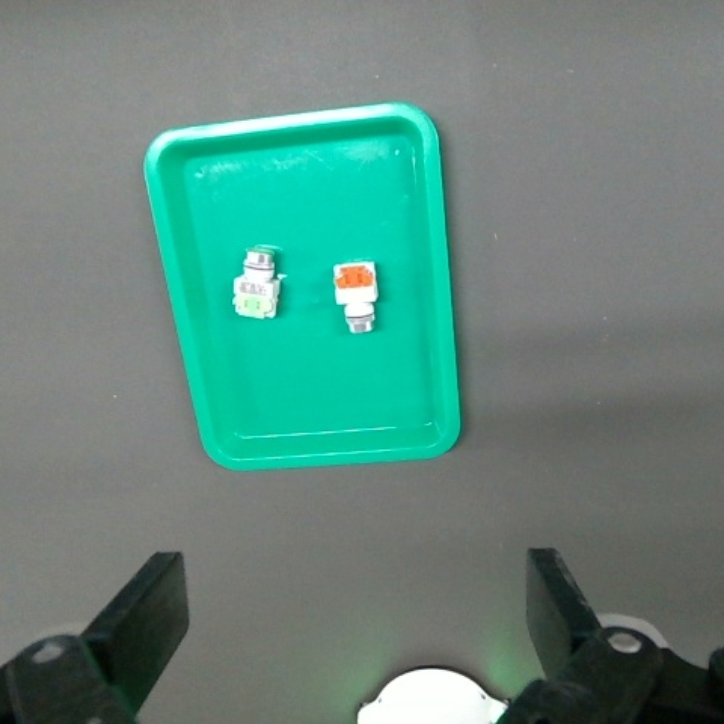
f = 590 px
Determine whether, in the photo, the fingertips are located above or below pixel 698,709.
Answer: Above.
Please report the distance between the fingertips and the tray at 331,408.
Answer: Roughly 0.448 metres.
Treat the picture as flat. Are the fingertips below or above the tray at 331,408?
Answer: Below.
